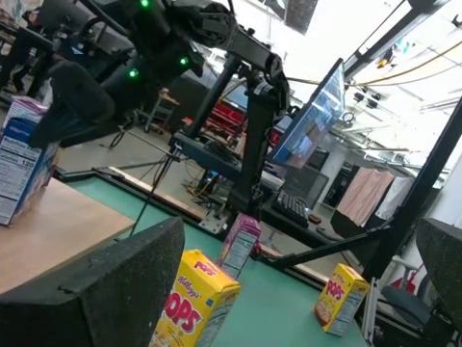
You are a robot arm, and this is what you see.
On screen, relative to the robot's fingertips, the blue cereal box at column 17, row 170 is higher.
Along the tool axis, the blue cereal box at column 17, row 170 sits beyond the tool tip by 9.1 inches.
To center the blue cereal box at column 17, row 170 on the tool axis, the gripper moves 11.8 inches to the left and 2.2 inches down.
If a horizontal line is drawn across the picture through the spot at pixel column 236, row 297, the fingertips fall above it.
